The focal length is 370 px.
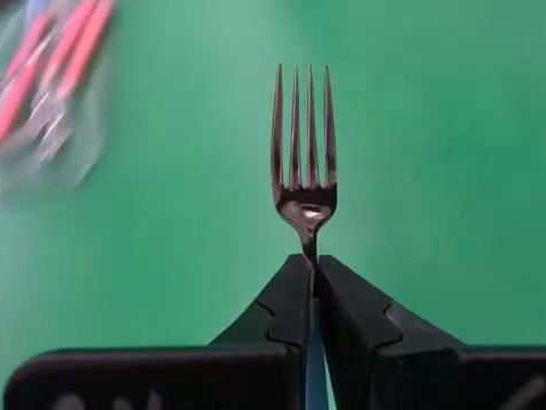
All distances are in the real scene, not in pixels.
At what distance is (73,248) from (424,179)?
0.271m

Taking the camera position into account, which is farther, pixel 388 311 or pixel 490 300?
pixel 490 300

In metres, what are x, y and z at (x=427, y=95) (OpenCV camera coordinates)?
(0.102, -0.072, 0.241)

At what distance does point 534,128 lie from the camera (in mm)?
213

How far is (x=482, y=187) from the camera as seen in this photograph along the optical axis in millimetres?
213

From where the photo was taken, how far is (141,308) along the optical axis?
26.4 cm

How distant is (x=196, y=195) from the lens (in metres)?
0.277

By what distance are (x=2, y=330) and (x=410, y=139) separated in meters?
0.344

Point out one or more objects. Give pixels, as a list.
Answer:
- blue-teal handle (315, 362)

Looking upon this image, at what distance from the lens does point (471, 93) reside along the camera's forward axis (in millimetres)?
231

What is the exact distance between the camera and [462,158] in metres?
0.222

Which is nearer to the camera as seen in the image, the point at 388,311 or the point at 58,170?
the point at 388,311

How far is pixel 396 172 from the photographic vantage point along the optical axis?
233 mm

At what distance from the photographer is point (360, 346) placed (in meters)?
0.065

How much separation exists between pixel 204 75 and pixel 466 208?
0.224 metres

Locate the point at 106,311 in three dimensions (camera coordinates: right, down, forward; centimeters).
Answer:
(-12.3, 7.9, 27.3)

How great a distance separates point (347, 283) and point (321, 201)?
3.2cm

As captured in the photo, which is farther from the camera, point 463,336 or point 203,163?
point 203,163
